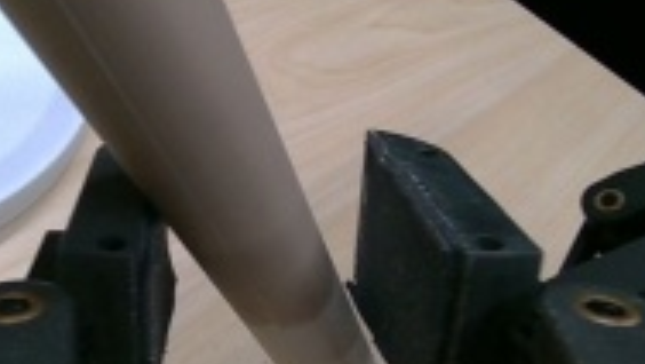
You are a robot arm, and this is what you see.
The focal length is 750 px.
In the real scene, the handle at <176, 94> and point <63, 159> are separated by 0.169 m, point to point.
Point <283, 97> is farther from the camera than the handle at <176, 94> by 0.242 m.
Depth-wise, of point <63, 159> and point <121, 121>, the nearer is point <121, 121>.
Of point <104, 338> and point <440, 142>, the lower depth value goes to point <104, 338>.
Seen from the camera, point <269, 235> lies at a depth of 0.089 m.
